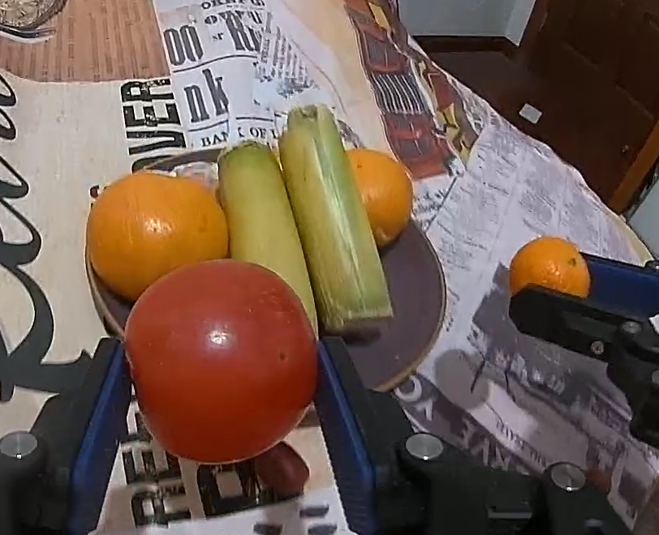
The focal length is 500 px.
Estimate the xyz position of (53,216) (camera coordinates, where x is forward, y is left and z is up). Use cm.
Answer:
(26.0, 16.1, 2.8)

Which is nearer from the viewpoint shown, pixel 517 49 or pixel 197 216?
pixel 197 216

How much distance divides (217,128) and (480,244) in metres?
0.205

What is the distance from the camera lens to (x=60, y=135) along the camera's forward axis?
302mm

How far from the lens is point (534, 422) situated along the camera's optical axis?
10.10 inches

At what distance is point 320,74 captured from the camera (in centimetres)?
40.0

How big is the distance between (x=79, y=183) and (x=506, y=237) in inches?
11.45

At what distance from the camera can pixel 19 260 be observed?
0.761 feet

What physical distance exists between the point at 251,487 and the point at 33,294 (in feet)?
0.470

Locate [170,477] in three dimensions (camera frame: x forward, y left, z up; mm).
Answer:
(188, 62, -90)

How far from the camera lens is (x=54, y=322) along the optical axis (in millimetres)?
213

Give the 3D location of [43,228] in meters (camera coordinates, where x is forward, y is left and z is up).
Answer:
(0.252, 0.163, 0.020)

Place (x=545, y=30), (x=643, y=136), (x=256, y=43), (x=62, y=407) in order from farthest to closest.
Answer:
(x=545, y=30) > (x=643, y=136) > (x=256, y=43) > (x=62, y=407)

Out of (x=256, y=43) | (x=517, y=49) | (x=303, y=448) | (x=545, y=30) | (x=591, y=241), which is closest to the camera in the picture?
(x=303, y=448)

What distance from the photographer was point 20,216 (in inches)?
9.90

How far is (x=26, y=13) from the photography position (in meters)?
0.354

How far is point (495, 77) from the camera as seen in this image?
1922mm

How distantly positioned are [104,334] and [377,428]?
0.576 ft

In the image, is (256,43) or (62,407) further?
(256,43)

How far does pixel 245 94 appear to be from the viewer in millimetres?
372

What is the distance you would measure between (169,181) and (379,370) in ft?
0.430

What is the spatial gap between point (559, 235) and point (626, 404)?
141mm

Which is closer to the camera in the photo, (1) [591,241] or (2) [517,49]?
(1) [591,241]
